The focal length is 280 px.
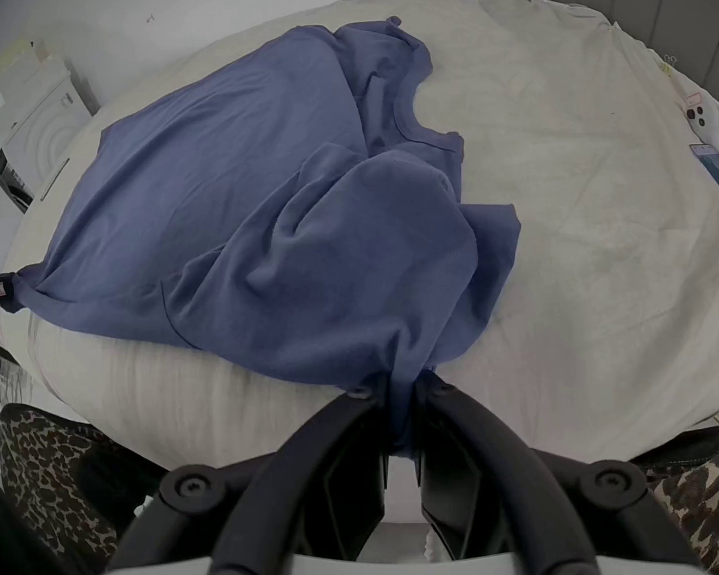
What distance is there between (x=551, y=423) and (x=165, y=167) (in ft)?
1.33

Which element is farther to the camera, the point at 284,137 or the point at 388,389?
the point at 284,137

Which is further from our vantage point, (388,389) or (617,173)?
(617,173)

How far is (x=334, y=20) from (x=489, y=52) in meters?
0.38

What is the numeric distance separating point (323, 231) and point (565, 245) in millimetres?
136

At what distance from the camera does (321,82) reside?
231 millimetres

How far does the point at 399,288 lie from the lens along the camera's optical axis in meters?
0.13

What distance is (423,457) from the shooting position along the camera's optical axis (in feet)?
0.27

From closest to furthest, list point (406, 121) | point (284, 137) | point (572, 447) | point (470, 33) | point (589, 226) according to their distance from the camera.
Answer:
point (572, 447) → point (589, 226) → point (406, 121) → point (284, 137) → point (470, 33)

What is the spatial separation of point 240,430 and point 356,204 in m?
0.15

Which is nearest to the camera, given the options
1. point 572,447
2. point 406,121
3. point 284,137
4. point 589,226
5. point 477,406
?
point 477,406

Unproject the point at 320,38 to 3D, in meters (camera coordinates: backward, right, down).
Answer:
(-0.276, -0.070, -0.332)

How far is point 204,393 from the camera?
0.532ft

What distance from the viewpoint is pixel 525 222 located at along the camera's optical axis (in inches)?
5.55

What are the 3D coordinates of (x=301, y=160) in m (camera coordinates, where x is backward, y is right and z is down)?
(-0.197, -0.047, -0.095)

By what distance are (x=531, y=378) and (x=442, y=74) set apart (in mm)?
287

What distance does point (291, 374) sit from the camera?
14.2cm

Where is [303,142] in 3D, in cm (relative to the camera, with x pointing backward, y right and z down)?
(-20.6, -5.0, -11.6)

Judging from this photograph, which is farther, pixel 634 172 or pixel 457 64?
pixel 457 64

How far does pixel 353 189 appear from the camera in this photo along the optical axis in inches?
5.05

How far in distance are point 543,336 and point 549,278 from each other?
0.03 metres

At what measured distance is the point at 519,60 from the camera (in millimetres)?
212

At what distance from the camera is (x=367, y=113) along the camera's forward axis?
0.20 m
